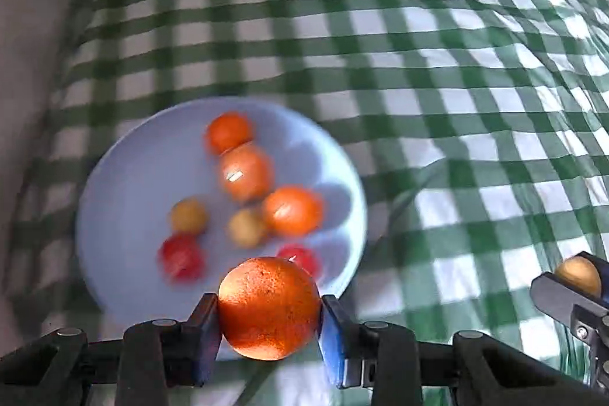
> Work out how far the large orange seen at [270, 304] is from the camera's viewpoint.
[A] 0.064 m [B] 0.126 m
[B] 0.126 m
> Does the pale round fruit seen at [188, 217] measure less than 0.042 m from side to side?
[A] Yes [B] No
[A] Yes
> Verify: width of the red fruit seen at [178, 256] > 0.01 m?
[A] No [B] Yes
[B] Yes
> Find the distance between the large orange seen at [270, 304] and the pale round fruit seen at [188, 217].
[A] 0.170 m [B] 0.096 m
[A] 0.170 m
